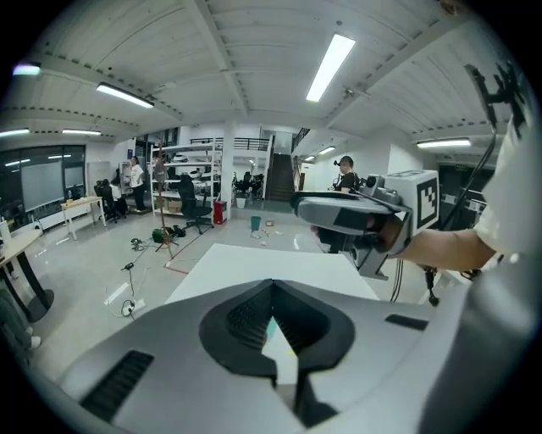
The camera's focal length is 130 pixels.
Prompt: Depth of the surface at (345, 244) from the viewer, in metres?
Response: approximately 0.166 metres

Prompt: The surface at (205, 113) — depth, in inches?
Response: approximately 113.2 inches

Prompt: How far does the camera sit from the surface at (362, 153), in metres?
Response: approximately 3.261 metres

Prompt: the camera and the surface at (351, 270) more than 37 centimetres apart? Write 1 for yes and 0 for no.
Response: 1

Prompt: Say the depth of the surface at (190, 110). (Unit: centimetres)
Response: approximately 263.7 centimetres

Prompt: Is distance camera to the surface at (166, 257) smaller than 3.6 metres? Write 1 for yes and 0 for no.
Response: 1

